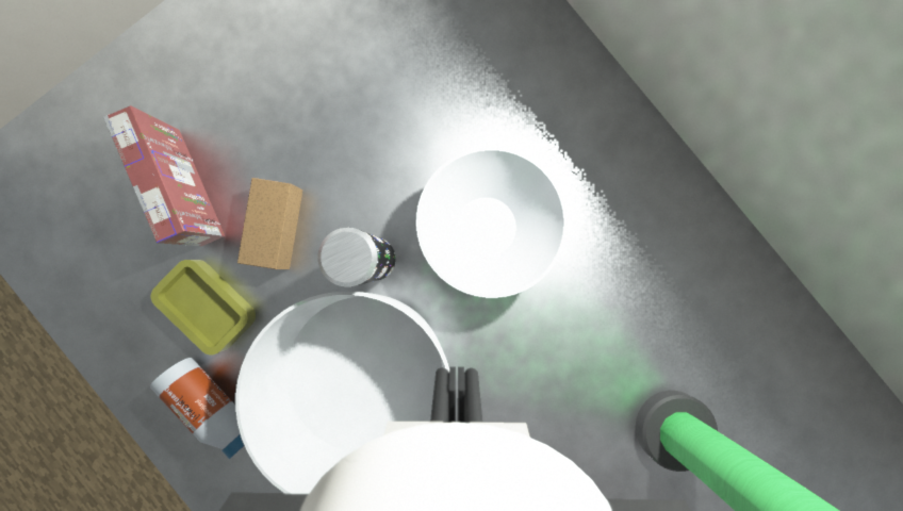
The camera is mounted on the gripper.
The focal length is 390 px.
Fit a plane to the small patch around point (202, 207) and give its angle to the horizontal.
about 90 deg
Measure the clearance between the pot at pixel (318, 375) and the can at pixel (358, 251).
about 0.007 meters
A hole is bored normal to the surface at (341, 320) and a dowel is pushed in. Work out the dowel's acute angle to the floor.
about 90 deg
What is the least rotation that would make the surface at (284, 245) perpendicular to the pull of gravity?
about 88 deg
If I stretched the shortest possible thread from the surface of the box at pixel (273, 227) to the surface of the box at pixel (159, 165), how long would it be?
about 0.039 meters
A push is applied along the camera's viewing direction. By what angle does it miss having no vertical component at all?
about 89 deg
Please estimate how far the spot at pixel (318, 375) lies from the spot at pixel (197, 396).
about 0.127 meters
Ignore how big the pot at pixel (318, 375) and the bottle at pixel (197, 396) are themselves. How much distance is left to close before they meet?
about 0.042 meters
